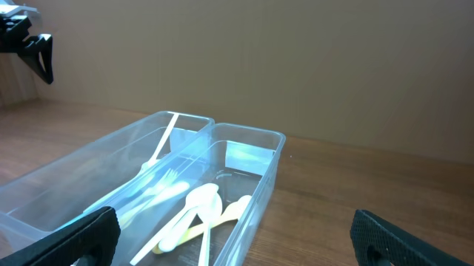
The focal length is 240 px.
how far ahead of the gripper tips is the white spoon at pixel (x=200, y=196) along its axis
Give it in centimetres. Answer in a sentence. Along the gripper's pointing direction, the white spoon at pixel (x=200, y=196) lies ahead of the fingertips by 22.5 cm.
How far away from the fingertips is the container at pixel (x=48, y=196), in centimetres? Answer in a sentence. The straight-line distance between the gripper tips and the container at pixel (x=48, y=196) is 35.6 cm.
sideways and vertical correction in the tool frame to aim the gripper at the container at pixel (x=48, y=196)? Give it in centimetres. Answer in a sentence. The alignment correction needed for the container at pixel (x=48, y=196) in the gripper's own frame is 26.1 cm to the left and 14.9 cm down.
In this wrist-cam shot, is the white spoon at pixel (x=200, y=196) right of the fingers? No
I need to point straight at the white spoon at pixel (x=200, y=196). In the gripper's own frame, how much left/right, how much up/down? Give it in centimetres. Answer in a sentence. Aligning the claw with the white spoon at pixel (x=200, y=196) in the end effector's frame takes 5.5 cm to the left and 17.3 cm down.
